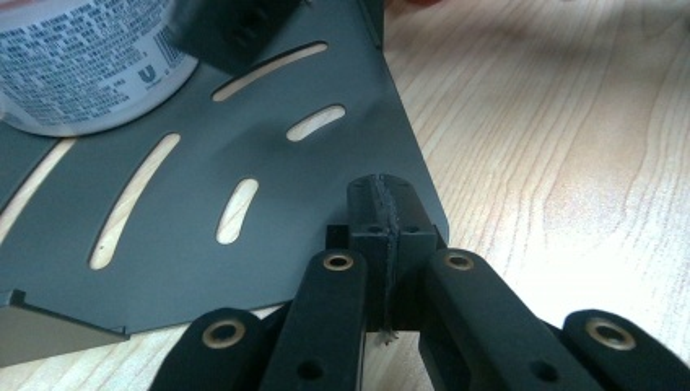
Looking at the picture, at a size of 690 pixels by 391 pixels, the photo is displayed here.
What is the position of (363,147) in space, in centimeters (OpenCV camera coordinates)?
(0.7, -1.8, 13.0)

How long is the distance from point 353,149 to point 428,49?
0.213ft

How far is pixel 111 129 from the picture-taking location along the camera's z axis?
0.465ft

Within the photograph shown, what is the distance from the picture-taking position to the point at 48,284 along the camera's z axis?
0.109 meters

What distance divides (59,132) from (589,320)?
0.173m

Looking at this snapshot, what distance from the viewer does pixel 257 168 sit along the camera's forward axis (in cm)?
12.8

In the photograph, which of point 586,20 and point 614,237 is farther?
point 586,20

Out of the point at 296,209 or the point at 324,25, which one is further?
the point at 324,25

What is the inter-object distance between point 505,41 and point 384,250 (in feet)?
0.461

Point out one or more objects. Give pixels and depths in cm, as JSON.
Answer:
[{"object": "dark grey slotted tray", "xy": [310, 188], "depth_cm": 12.2}, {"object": "pink lid", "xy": [82, 65], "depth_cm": 11.6}]

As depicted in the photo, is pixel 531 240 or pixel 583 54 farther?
pixel 583 54

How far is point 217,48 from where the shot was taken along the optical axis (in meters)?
0.103

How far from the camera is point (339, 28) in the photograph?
0.166 meters

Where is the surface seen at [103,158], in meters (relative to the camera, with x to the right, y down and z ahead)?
(-0.093, -0.014, 0.134)

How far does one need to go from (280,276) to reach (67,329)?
53mm

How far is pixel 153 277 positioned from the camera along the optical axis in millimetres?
108

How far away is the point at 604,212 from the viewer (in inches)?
4.43

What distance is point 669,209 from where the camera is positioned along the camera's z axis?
0.368 feet
